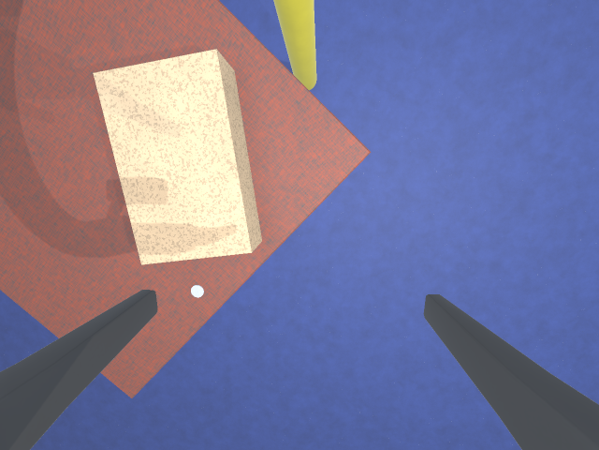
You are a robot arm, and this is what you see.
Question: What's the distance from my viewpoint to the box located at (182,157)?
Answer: 337 mm.

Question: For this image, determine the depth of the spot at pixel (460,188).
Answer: 1110 mm.

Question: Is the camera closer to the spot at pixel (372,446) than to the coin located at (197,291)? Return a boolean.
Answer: False

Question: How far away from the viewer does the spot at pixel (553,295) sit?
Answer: 1163 mm.

